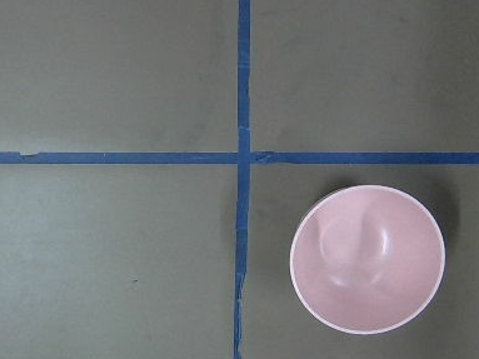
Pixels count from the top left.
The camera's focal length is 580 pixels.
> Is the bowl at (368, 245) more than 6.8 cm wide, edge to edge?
yep
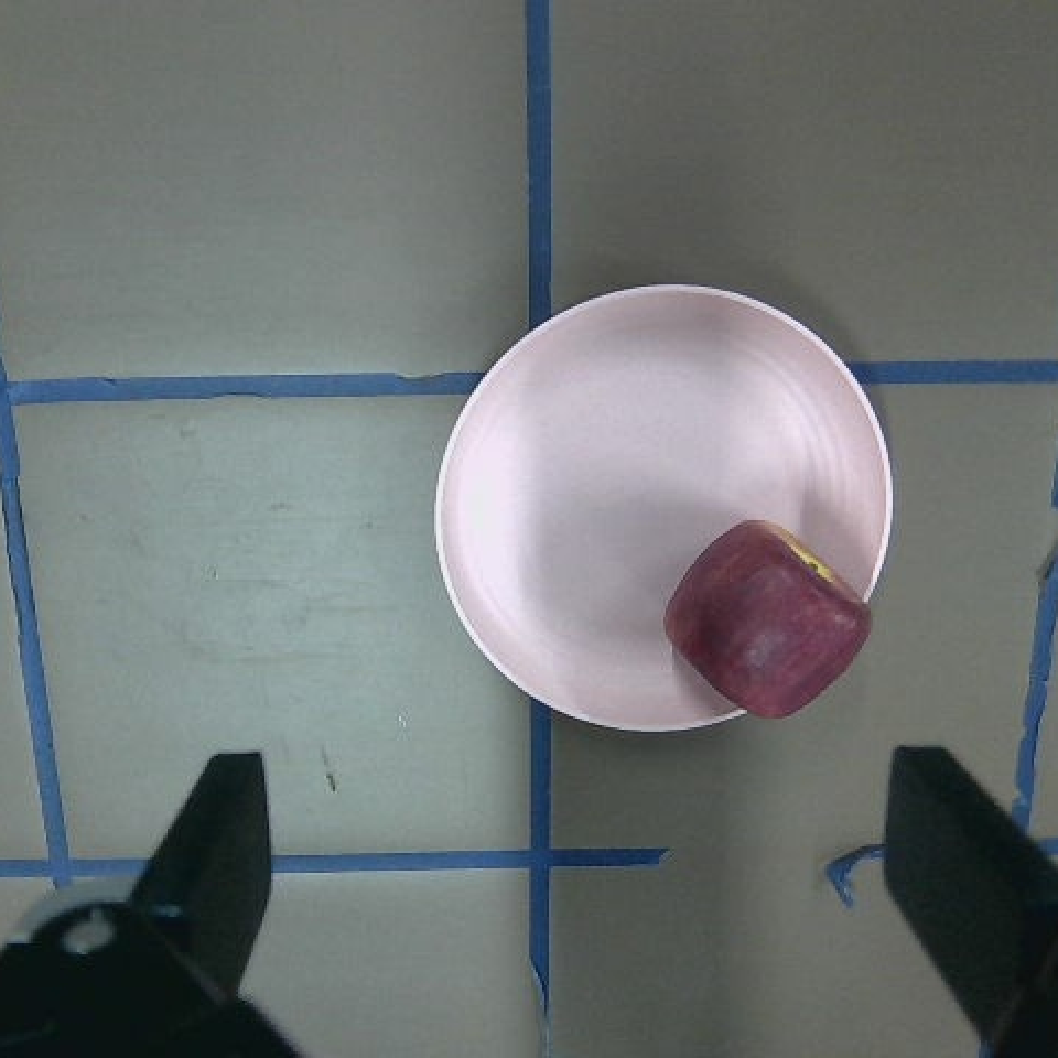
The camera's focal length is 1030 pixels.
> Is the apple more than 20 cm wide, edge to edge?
nope
